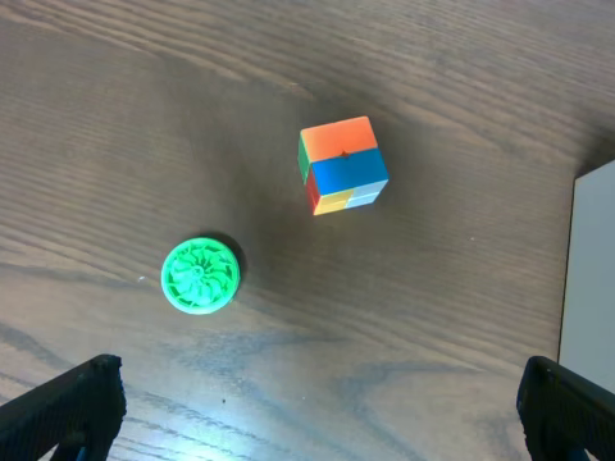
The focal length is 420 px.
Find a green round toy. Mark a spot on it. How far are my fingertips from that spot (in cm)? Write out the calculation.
Where the fingertips would meet: at (311, 378), depth: about 9.5 cm
Green round toy: at (200, 268), depth: about 27.9 cm
Ahead = object depth - fingertip depth = 27.9 - 9.5 = 18.4 cm
Right of the fingertips: about -7.7 cm
Down from the fingertips: about -0.9 cm
Distance = sqrt(ahead^2 + right^2 + down^2) = sqrt(18.4^2 + (-7.7)^2 + (-0.9)^2) = 20.0 cm
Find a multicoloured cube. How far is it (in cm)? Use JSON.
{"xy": [345, 177], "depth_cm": 27.7}
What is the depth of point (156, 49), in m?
0.341
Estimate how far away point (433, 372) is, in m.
0.302
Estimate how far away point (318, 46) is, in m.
0.356
